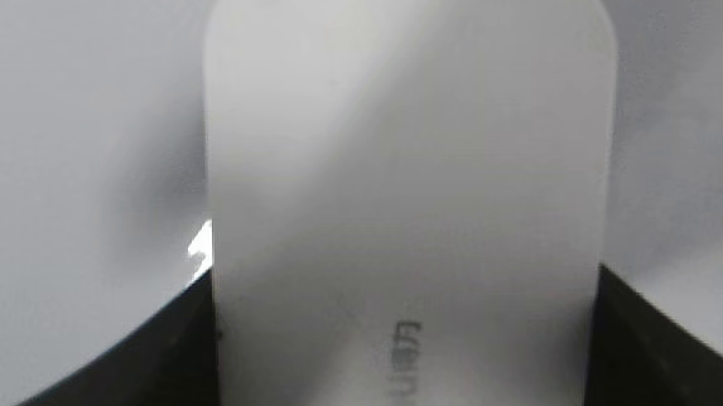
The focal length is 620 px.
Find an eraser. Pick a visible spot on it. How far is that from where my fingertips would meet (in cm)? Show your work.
Where the fingertips would meet: pixel (400, 298), depth: about 12.1 cm
Eraser: pixel (409, 216), depth: about 9.7 cm
Ahead = object depth - fingertip depth = 9.7 - 12.1 = -2.4 cm
Right of the fingertips: about 0.2 cm
Down from the fingertips: about -1.8 cm
Total distance = sqrt(ahead^2 + right^2 + down^2) = sqrt((-2.4)^2 + 0.2^2 + (-1.8)^2) = 3.0 cm
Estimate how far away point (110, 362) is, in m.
0.081
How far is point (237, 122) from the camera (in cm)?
9.5
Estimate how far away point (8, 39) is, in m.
0.131
